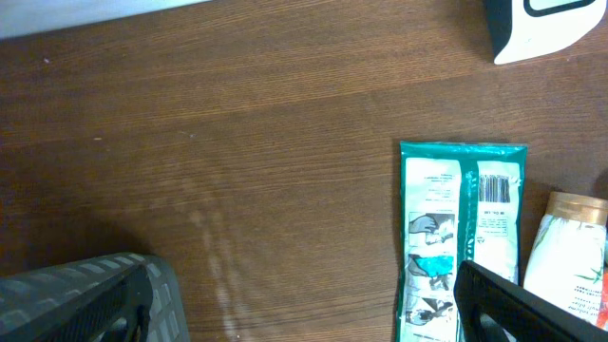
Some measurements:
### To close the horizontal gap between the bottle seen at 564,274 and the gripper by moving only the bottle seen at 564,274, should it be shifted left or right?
Left

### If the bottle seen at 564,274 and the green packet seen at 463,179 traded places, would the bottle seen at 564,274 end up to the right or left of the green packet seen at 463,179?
Left

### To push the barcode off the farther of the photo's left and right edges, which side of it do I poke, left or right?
Right

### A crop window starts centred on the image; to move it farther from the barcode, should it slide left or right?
Left

